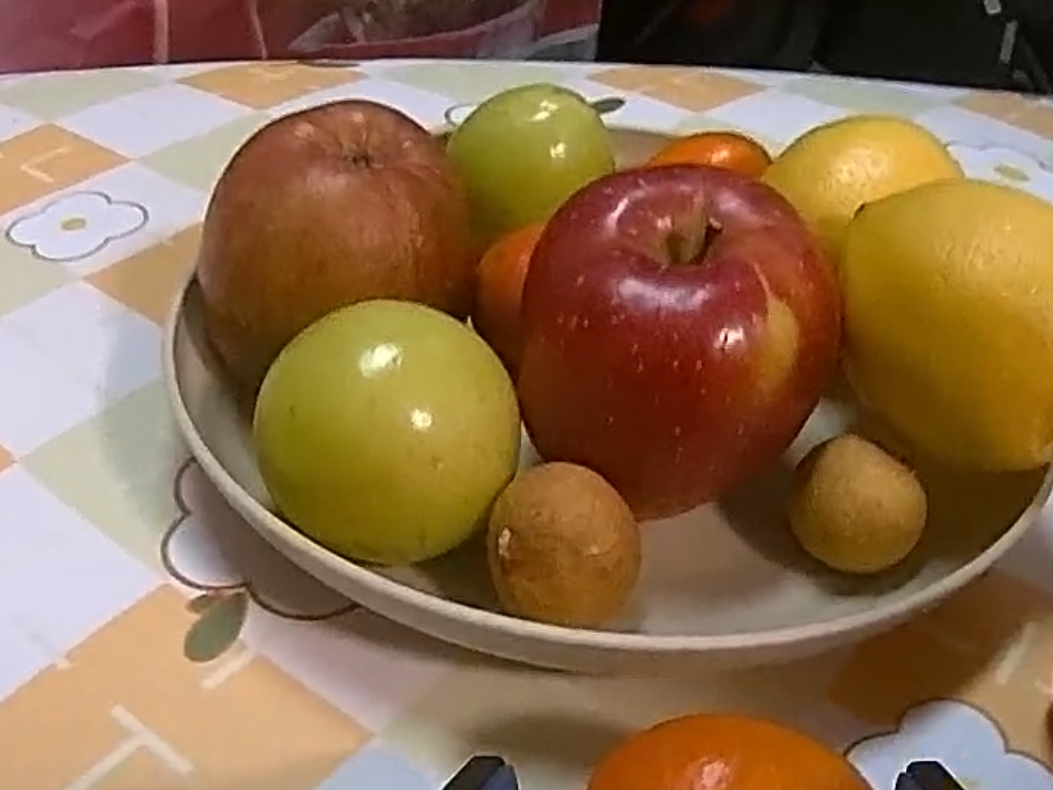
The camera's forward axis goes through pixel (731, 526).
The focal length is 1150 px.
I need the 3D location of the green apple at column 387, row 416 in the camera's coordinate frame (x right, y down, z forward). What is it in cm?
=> (-5.1, -1.6, 18.3)
